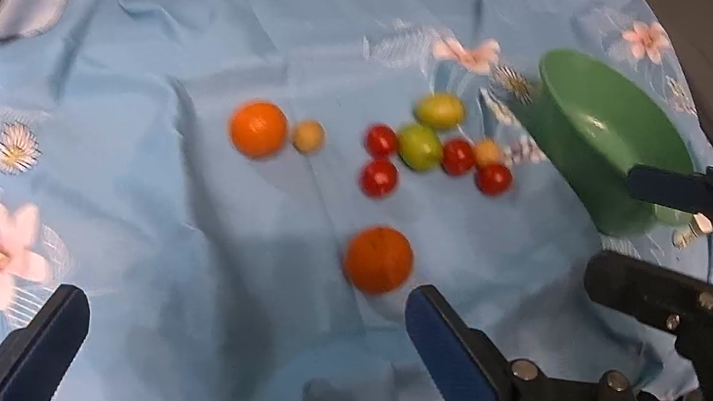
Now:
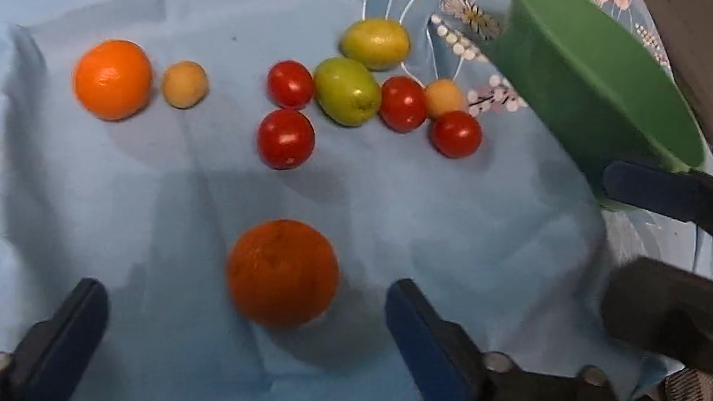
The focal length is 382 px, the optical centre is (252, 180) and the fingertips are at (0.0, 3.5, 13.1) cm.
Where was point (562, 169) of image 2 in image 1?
[570, 204]
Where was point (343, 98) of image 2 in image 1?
[417, 154]
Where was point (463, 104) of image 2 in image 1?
[500, 157]
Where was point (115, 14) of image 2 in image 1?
[251, 78]
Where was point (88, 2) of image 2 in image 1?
[229, 67]
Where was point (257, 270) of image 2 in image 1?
[366, 254]
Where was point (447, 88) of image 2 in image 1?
[489, 146]
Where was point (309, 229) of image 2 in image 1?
[397, 233]
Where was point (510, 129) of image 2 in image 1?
[533, 175]
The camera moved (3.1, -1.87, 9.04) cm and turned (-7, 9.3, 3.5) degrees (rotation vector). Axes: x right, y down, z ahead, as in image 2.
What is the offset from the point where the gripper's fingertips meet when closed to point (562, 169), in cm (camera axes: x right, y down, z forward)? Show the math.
Match in image 1: (570, 204)
Lens distortion: too large to triangulate
Estimated depth ≈ 15.9 cm
Right of the camera ≈ 17.1 cm
Down from the camera ≈ -0.6 cm
From the fingertips = (right, down, depth) − fingertips = (17.1, -0.6, 15.9) − (0.0, 3.5, 13.1) = (17.1, -4.1, 2.8) cm
Between the fingers? no
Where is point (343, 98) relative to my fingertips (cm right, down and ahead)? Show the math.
Match in image 1: (417, 154)
Lens distortion: small
Without the rotation = (417, 154) rotated by (7, -9.3, -3.5) degrees = (347, 101)
Parallax in x = 347 − 343 = 4 px, too small to triangulate
Estimated depth ≈ 19.3 cm
Right of the camera ≈ 4.8 cm
Down from the camera ≈ -4.3 cm
From the fingertips = (right, down, depth) − fingertips = (4.8, -4.3, 19.3) − (0.0, 3.5, 13.1) = (4.8, -7.8, 6.2) cm
Between the fingers? no
